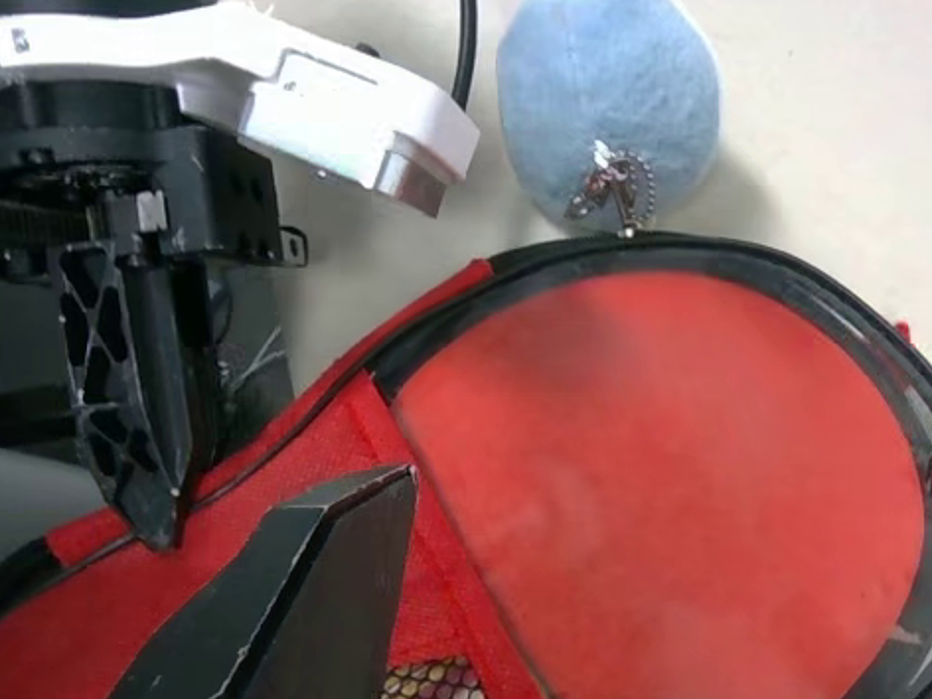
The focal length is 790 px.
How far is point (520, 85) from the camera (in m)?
0.249
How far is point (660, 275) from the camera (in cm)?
25.2
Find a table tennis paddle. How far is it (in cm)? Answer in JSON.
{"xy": [664, 506], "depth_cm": 21.6}
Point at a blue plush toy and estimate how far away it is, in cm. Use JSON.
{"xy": [609, 83], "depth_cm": 23.9}
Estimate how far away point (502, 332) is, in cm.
23.5
